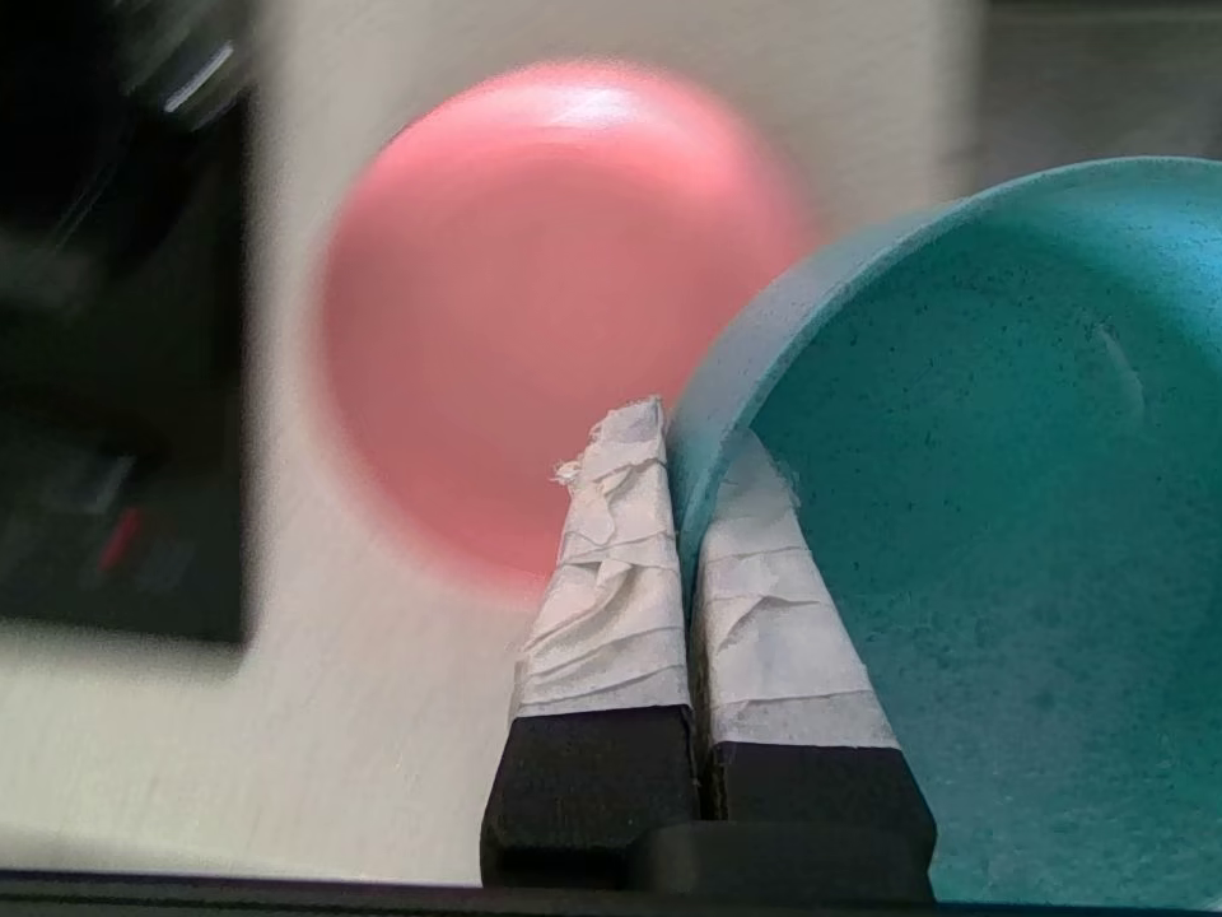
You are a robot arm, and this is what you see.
Q1. To get to the plate at (536, 307) in this view, which way must the teal bowl at (1057, 536) slide, left or right?
A1. Left

Q2. When the plate at (536, 307) is the comparison point, does the teal bowl at (1057, 536) sit farther from the camera or closer to it?
A2. Closer

Q3. Is the plate at (536, 307) narrow enough for the jaws at an opening of 400 mm? (Y/N)
A3. Y

Q4. Moving the plate at (536, 307) toward the teal bowl at (1057, 536): up or down, as seen in the picture?
A4. Down

